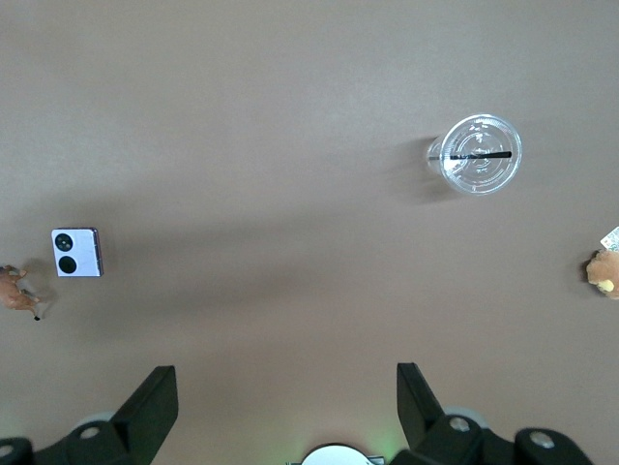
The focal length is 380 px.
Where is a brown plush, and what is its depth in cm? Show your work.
Location: (603, 268)
Endpoints: (602, 251), (602, 292)
Size in pixels = 292 - 251 = 41 px
Real size ≈ 6.6 cm
Depth = focal length * real size / size in pixels = 380 * 6.6 / 41 = 61.2 cm
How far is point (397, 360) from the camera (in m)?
0.663
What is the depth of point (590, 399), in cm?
66.1
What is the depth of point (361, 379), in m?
0.674
